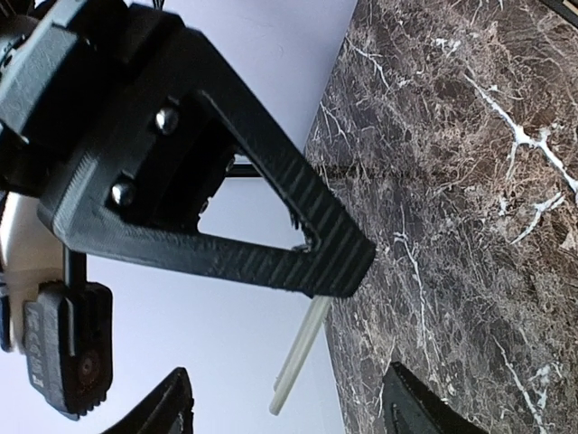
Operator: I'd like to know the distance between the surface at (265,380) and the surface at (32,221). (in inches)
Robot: About 26 in, straight-line.
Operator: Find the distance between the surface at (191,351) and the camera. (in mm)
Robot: 637 mm or so.
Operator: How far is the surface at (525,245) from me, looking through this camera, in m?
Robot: Around 0.22 m.
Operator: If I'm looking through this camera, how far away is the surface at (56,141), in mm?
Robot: I'd estimate 60 mm.
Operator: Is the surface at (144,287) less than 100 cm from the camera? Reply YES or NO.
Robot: YES.
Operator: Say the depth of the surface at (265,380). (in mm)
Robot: That's 633 mm.
